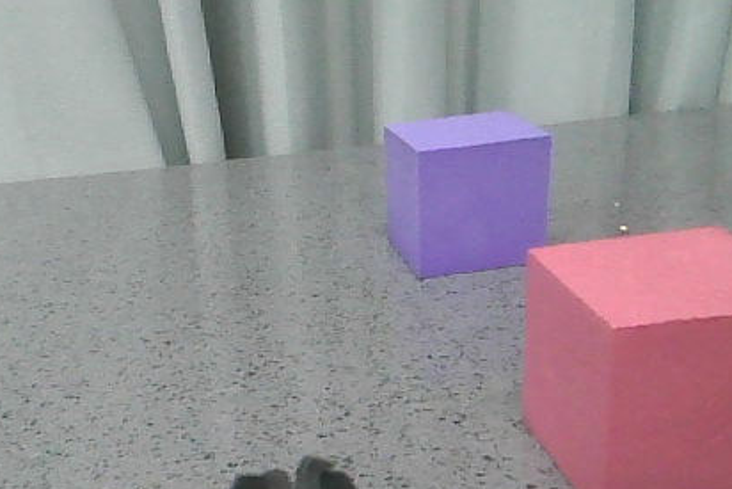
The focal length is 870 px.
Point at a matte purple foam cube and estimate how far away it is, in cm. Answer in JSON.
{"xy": [468, 176], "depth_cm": 38.3}
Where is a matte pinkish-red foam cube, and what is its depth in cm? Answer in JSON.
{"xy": [684, 351], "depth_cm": 21.5}
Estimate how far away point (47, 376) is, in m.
0.344
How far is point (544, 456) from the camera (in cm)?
26.5
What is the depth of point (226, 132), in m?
0.658
